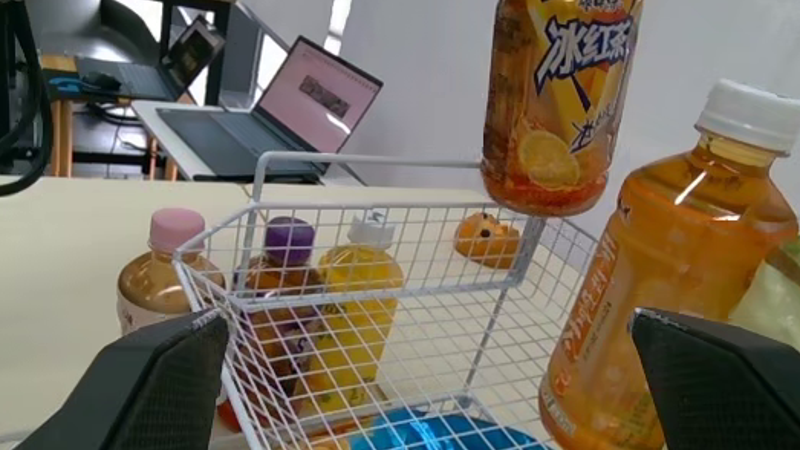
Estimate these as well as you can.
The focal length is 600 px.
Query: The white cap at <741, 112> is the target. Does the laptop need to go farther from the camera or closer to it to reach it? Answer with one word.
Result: Closer.
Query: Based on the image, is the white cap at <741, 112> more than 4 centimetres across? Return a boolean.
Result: False
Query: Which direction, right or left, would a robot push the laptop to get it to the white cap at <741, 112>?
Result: Right.
